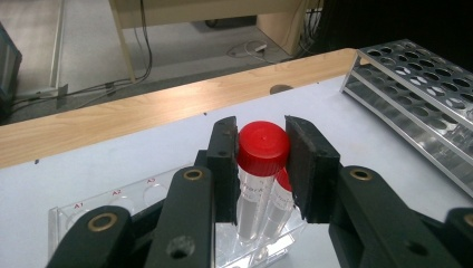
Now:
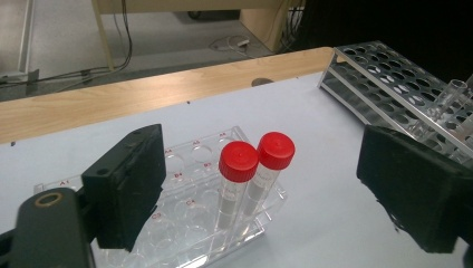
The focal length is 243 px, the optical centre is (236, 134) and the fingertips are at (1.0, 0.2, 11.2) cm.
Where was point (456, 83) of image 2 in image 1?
out of view
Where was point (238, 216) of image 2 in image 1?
[258, 235]
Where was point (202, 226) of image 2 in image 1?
[222, 249]
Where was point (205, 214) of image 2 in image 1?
[224, 239]
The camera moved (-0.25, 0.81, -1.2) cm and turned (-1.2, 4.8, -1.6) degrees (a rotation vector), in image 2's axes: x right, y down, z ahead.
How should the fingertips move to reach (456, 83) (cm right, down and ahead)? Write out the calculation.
Same point in image 1: out of view, so can't triangulate
Depth by eye: about 25.3 cm
Right of the camera: about 23.2 cm
Down from the camera: about -5.4 cm
From the fingertips = (right, down, depth) - fingertips = (23.2, -5.4, 25.3) - (1.0, 0.2, 11.2) = (22.2, -5.6, 14.1) cm
If I closed now, would that point be between the fingertips? no
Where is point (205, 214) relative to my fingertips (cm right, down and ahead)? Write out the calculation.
Same point in image 1: (224, 239)
Lens distortion: small
Corrected for the turn = (224, 239) rotated by (1.2, -4.8, 1.6) degrees = (201, 233)
Shift in y = 233 - 214 = 19 px
Pixels from centre = 233 - 134 = 99 px
Depth = (focal length * move down - pixels from centre * move ahead) / shift = (243 * 0.81 - 99 * (-1.2)) / 19 = (196.83 - (-118.8)) / 19 = 315.63 / 19 = 16.6 cm
Right of the camera = (x - centre x) * depth / focal length = (205 - 236) * 16.6 / 243 = -2.1 cm
Down from the camera = (y - centre y) * depth / focal length = (214 - 134) * 16.6 / 243 = 5.5 cm
From the fingertips = (right, down, depth) - fingertips = (-2.1, 5.5, 16.6) - (1.0, 0.2, 11.2) = (-3.1, 5.3, 5.4) cm
If I closed now, would that point be between the fingertips? no
